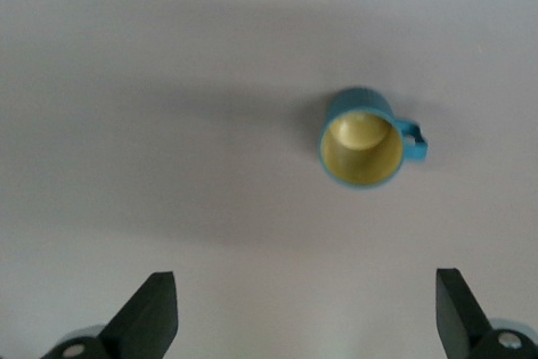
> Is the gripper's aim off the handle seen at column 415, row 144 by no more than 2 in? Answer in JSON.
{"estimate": false}
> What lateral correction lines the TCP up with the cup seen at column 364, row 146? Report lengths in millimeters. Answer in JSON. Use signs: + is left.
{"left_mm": -46}
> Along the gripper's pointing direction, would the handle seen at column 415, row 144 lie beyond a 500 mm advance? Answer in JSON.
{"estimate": false}
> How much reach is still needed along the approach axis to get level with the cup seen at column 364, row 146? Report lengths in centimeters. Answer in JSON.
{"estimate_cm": 34.1}
